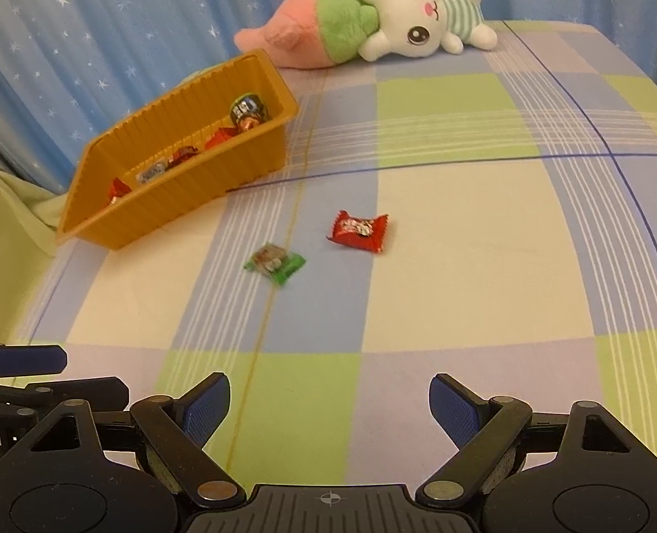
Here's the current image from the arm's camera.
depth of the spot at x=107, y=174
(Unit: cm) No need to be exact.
approximately 45cm
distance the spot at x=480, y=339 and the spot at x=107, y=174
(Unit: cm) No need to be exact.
approximately 48cm
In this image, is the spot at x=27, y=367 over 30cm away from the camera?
no
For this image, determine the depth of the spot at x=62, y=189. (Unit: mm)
approximately 1104mm
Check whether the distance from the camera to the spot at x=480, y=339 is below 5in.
no
